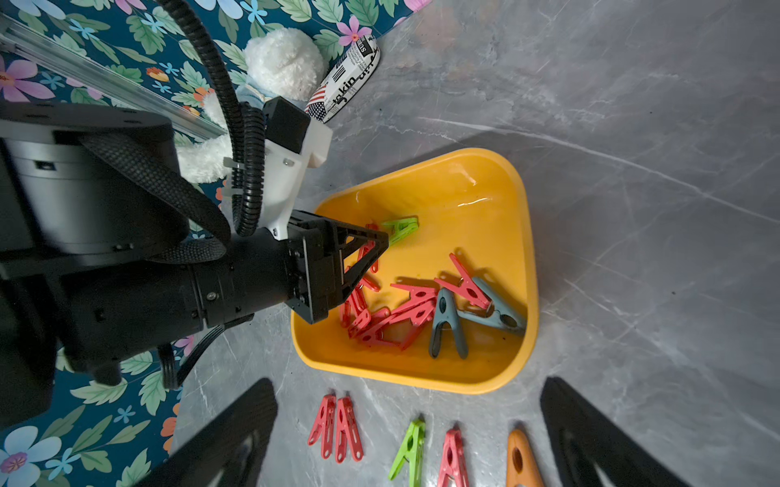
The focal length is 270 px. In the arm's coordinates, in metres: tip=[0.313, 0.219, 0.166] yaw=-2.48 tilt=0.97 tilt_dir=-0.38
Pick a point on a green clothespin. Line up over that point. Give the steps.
Green clothespin: at (410, 452)
Going straight down, the gripper lands at: (493, 370)
Gap right in the picture ≈ -0.097 m
Gap up in the picture ≈ -0.071 m
Picture right, in the arm's axes = (cos(yaw), sin(yaw)) = (cos(-2.48), sin(-2.48)) = (-0.789, -0.614)
Picture up, in the arm's axes = (-sin(yaw), cos(yaw)) = (0.614, -0.789)
Move = gap right · picture right + gap up · picture up = -0.097 · (-0.789, -0.614) + (-0.071) · (0.614, -0.789) = (0.033, 0.116) m
Goal = tip + move = (0.313, 0.219) + (0.033, 0.116) = (0.346, 0.335) m
Distance to move = √(0.033² + 0.116²) = 0.121 m
Lined up before the move (within 0.02 m)? 0.121 ≥ 0.02, so no
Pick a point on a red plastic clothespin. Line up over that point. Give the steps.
Red plastic clothespin: at (453, 462)
Going straight down, the gripper lands at: (493, 370)
Gap right in the picture ≈ -0.056 m
Gap up in the picture ≈ -0.070 m
Picture right, in the arm's axes = (cos(yaw), sin(yaw)) = (cos(-2.48), sin(-2.48)) = (-0.789, -0.614)
Picture up, in the arm's axes = (-sin(yaw), cos(yaw)) = (0.614, -0.789)
Move = gap right · picture right + gap up · picture up = -0.056 · (-0.789, -0.614) + (-0.070) · (0.614, -0.789) = (0.001, 0.090) m
Goal = tip + move = (0.313, 0.219) + (0.001, 0.090) = (0.314, 0.309) m
Distance to move = √(0.001² + 0.090²) = 0.090 m
Lined up before the move (within 0.02 m)? 0.090 ≥ 0.02, so no
